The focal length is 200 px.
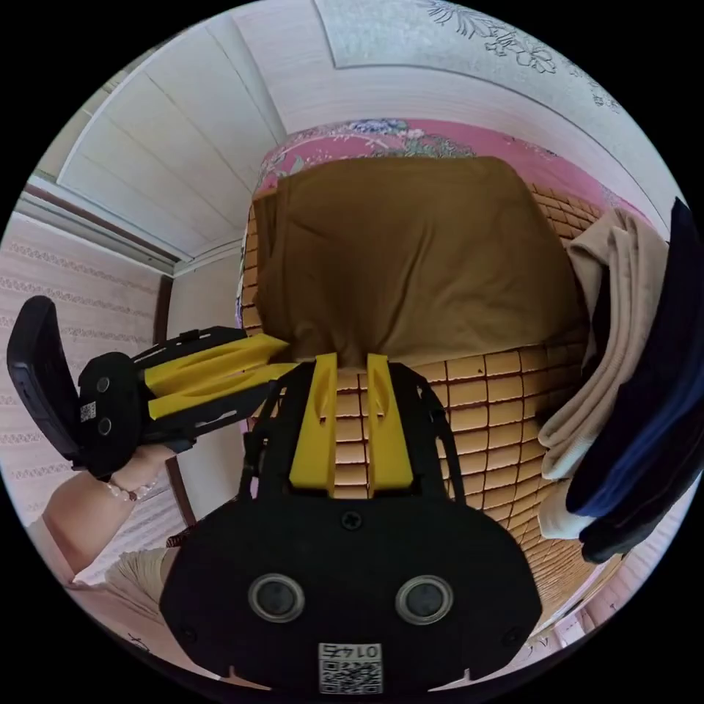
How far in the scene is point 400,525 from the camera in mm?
42

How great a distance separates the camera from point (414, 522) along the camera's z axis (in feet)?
0.140
